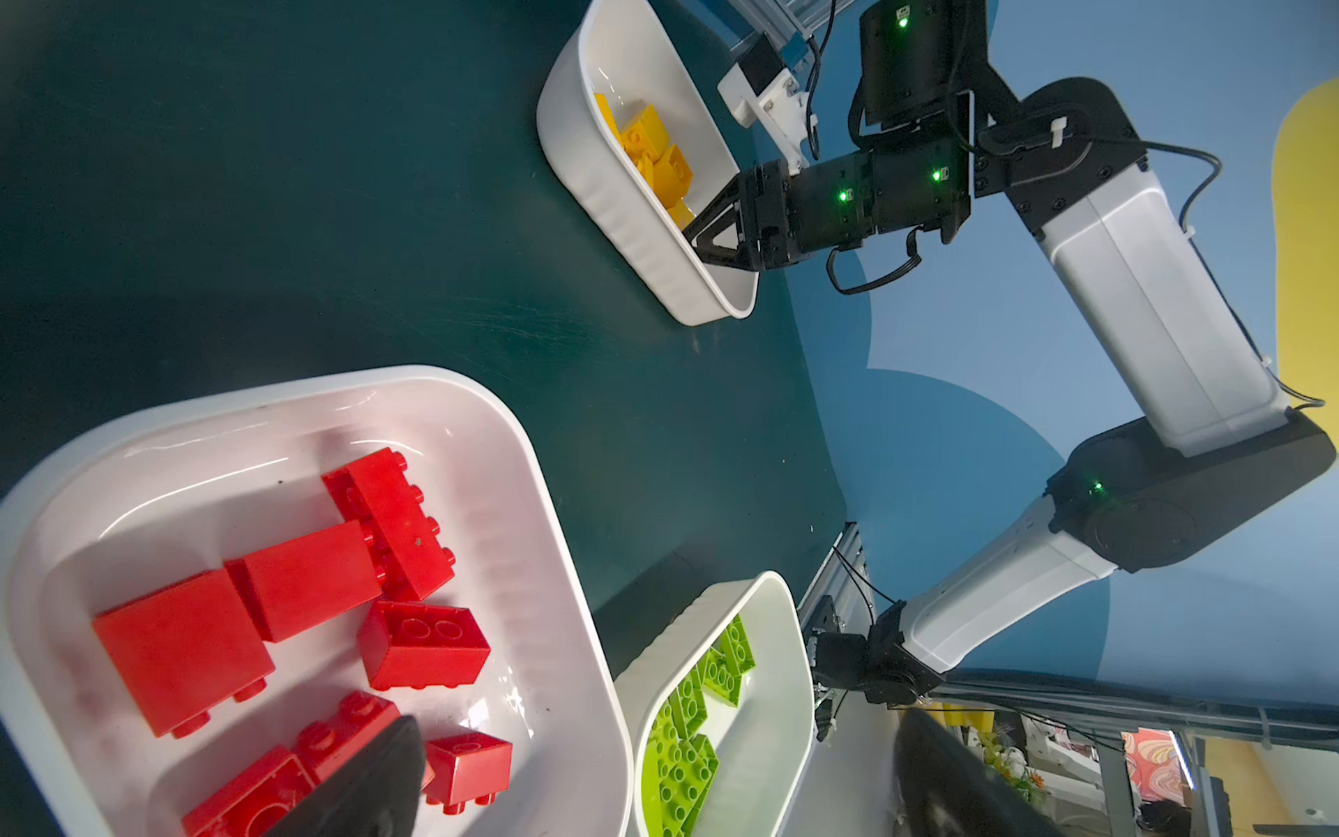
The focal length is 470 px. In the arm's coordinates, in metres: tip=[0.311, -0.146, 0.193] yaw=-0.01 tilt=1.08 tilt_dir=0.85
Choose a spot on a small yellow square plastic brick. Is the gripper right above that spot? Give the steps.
Small yellow square plastic brick: pixel (644, 137)
Spot straight below the gripper: (337, 655)
Offset right in the image: about 0.164 m
Offset up in the image: about 0.376 m
Image right, in the arm's axes = (cos(yaw), sin(yaw)) = (cos(-0.01), sin(-0.01)) = (1.000, -0.010)
Image up, in the arm's axes = (-sin(yaw), cos(yaw)) = (0.010, 1.000)
Move = offset right * image right + offset up * image up = 0.164 * (1.000, -0.010) + 0.376 * (0.010, 1.000) = (0.168, 0.374) m
New position = tip + move = (0.311, -0.146) + (0.168, 0.374) = (0.479, 0.228) m
Length of the move = sqrt(0.168^2 + 0.374^2) = 0.410 m
Lined up (within 0.02 m)? 0.410 >= 0.02, so no
